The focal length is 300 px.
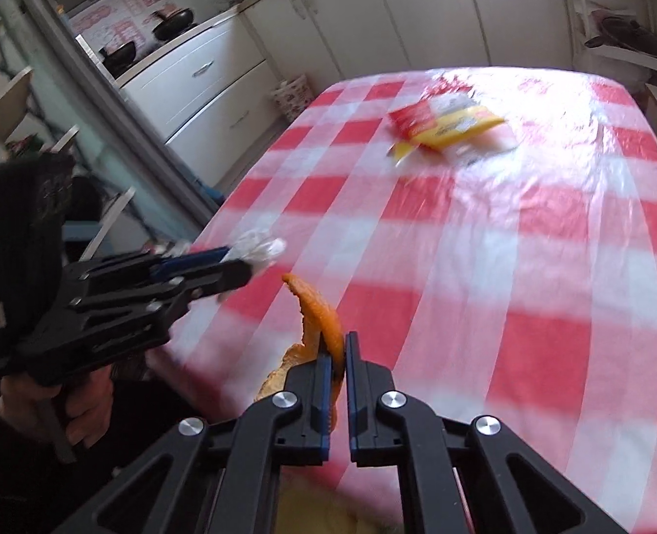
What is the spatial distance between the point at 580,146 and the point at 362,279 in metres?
0.241

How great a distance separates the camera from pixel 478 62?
2.973 ft

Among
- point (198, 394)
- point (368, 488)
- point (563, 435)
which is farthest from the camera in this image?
point (198, 394)

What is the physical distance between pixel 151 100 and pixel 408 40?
108.9 centimetres

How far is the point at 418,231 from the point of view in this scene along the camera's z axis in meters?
0.216

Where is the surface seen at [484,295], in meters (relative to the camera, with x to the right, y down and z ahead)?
(0.095, 0.017, 0.164)

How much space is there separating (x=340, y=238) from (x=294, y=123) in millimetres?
282

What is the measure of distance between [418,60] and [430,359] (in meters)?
1.335

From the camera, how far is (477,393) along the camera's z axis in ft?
0.438

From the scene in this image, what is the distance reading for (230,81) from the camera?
1188 mm

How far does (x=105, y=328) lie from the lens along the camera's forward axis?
10.2 centimetres

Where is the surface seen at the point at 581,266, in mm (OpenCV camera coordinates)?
(160, 0, 140)

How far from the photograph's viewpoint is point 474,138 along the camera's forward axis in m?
0.243

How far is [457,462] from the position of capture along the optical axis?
0.061 m

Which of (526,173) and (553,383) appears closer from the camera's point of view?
(553,383)

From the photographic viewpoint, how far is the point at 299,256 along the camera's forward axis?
25.4cm

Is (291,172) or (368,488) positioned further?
(291,172)

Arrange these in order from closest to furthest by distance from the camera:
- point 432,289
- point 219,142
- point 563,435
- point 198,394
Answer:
point 563,435 → point 432,289 → point 198,394 → point 219,142

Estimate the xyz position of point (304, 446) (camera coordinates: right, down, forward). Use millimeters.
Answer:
(-6, 42, 62)

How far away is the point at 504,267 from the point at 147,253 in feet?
0.816

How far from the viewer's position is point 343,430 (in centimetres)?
15.2

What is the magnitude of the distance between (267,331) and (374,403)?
0.509ft
